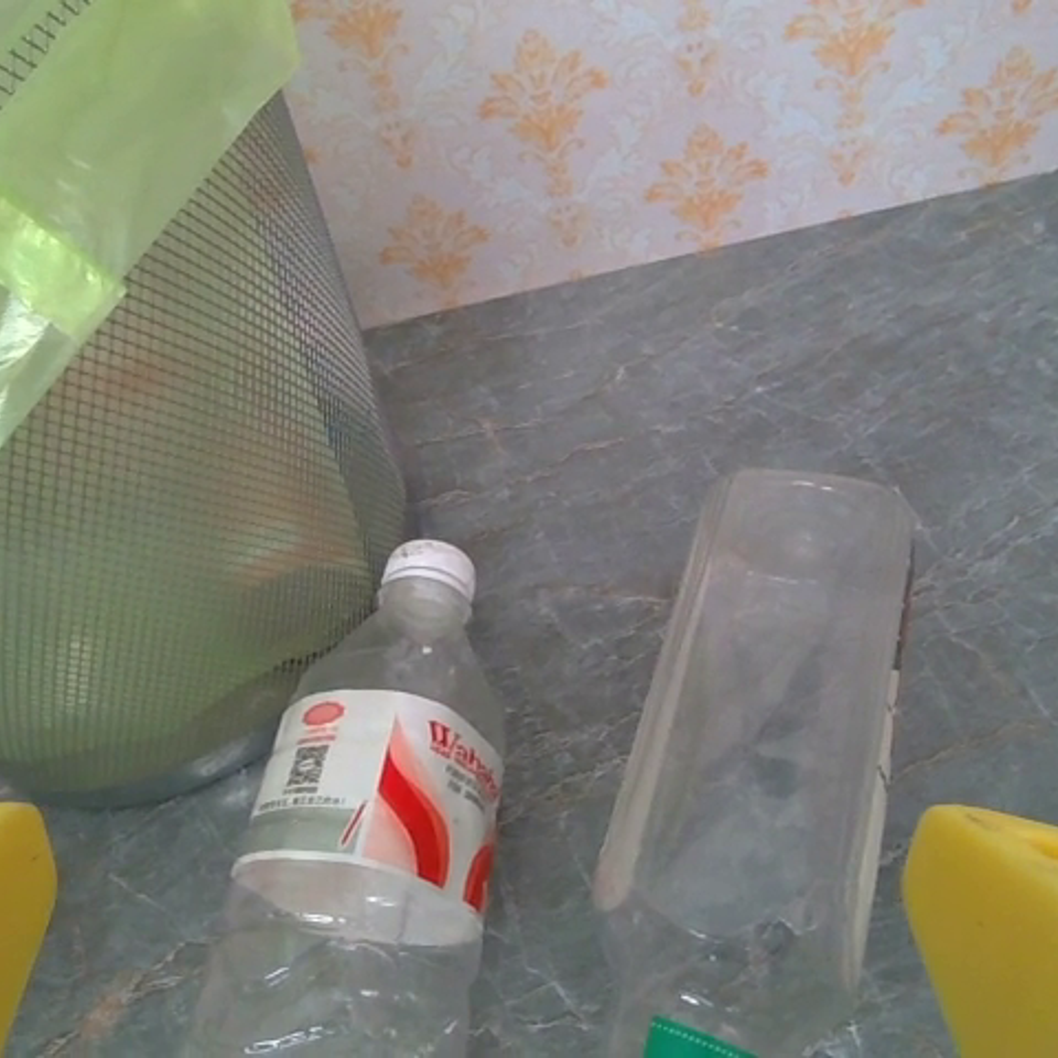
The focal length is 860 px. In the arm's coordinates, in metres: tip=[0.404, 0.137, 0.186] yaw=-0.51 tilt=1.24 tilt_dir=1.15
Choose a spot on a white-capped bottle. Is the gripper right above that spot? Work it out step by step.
White-capped bottle: at (347, 953)
Spot straight below the gripper: below the picture
Error right in the picture ≈ -0.063 m
Error up in the picture ≈ 0.028 m
Picture right, in the arm's axes = (cos(yaw), sin(yaw)) = (cos(-0.51), sin(-0.51)) = (0.873, -0.488)
Picture up, in the arm's axes = (-sin(yaw), cos(yaw)) = (0.488, 0.873)
Move = error right × picture right + error up × picture up = -0.063 × (0.873, -0.488) + 0.028 × (0.488, 0.873) = (-0.041, 0.055) m
Goal = tip + move = (0.404, 0.137) + (-0.041, 0.055) = (0.363, 0.192) m
Length of the move = √((-0.041)² + 0.055²) = 0.069 m
Lined up (within 0.02 m)? 0.069 ≥ 0.02, so no
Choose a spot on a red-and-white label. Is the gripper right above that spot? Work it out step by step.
Red-and-white label: at (391, 776)
Spot straight below the gripper: below the picture
Error right in the picture ≈ -0.052 m
Error up in the picture ≈ 0.068 m
Picture right, in the arm's axes = (cos(yaw), sin(yaw)) = (cos(-0.51), sin(-0.51)) = (0.873, -0.488)
Picture up, in the arm's axes = (-sin(yaw), cos(yaw)) = (0.488, 0.873)
Move = error right × picture right + error up × picture up = -0.052 × (0.873, -0.488) + 0.068 × (0.488, 0.873) = (-0.012, 0.085) m
Goal = tip + move = (0.404, 0.137) + (-0.012, 0.085) = (0.392, 0.222) m
Length of the move = √((-0.012)² + 0.085²) = 0.086 m
Lined up (within 0.02 m)? 0.086 ≥ 0.02, so no
